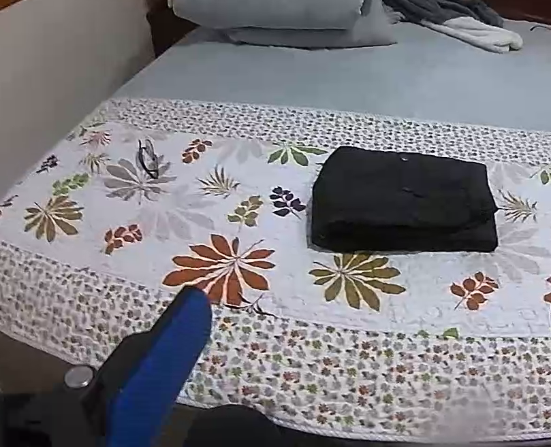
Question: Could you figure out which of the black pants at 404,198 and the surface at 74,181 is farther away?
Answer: the surface at 74,181

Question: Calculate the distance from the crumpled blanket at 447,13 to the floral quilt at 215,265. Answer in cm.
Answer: ~145.0 centimetres

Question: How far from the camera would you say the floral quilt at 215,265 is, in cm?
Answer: ~67.9 centimetres

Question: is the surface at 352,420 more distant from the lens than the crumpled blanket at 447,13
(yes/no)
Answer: no

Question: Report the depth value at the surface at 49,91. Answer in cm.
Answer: ~152.9 centimetres

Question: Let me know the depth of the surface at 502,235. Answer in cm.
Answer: ~67.6 centimetres

